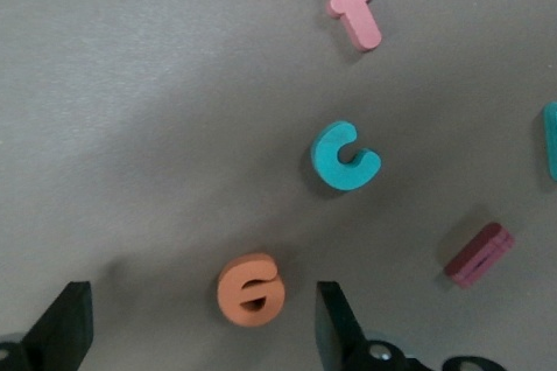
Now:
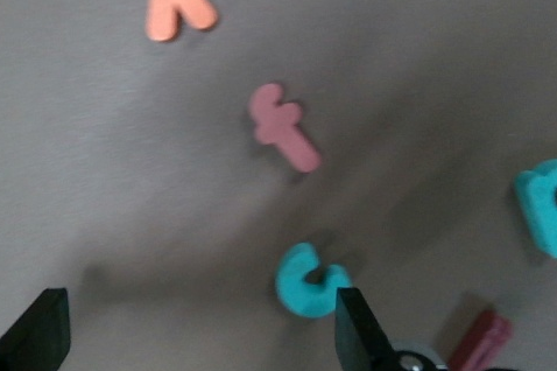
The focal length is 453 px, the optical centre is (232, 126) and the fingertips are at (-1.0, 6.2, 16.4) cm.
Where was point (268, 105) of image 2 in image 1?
out of view
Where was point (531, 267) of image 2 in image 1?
[542, 193]
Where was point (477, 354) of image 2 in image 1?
[480, 255]
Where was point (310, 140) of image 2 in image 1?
[376, 19]
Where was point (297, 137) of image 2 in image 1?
[366, 13]
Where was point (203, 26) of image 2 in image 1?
out of view
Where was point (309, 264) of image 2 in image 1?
[348, 135]
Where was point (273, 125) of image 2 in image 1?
out of view
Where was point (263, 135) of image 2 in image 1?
[335, 6]
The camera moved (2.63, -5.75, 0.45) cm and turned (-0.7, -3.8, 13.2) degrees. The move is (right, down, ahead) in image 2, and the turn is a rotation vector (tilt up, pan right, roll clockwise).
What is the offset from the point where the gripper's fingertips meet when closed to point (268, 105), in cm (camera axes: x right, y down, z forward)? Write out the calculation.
Same point in image 1: out of view, so can't triangulate
Estimated depth: about 15.3 cm
Right of the camera = (x - centre x) * depth / focal length = (268 - 232) * 15.3 / 453 = 1.2 cm
Down from the camera = (y - centre y) * depth / focal length = (105 - 126) * 15.3 / 453 = -0.7 cm
From the fingertips = (right, down, depth) - fingertips = (1.2, -0.7, 15.3) - (-1.0, 6.2, 16.4) = (2.2, -6.9, -1.1) cm
Between the fingers? no
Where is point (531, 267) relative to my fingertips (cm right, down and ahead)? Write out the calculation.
Same point in image 1: (542, 193)
Lens distortion: small
With the camera's turn undone = (542, 193) rotated by (0.7, 3.8, -13.2) degrees = (595, 111)
Parallax in y = 111 - 267 = -156 px
Pixels from centre = 111 - 126 = -15 px
Depth = (focal length * move down - pixels from centre * move ahead) / parallax = (453 * (-5.75) - (-15) * 0.45) / (-156) = (-2604.75 - (-6.75)) / (-156) = -2598 / (-156) = 16.7 cm
Right of the camera = (x - centre x) * depth / focal length = (531 - 232) * 16.7 / 453 = 11.0 cm
Down from the camera = (y - centre y) * depth / focal length = (267 - 126) * 16.7 / 453 = 5.2 cm
From the fingertips = (right, down, depth) - fingertips = (11.0, 5.2, 16.7) - (-1.0, 6.2, 16.4) = (12.0, -1.0, 0.3) cm
Between the fingers? no
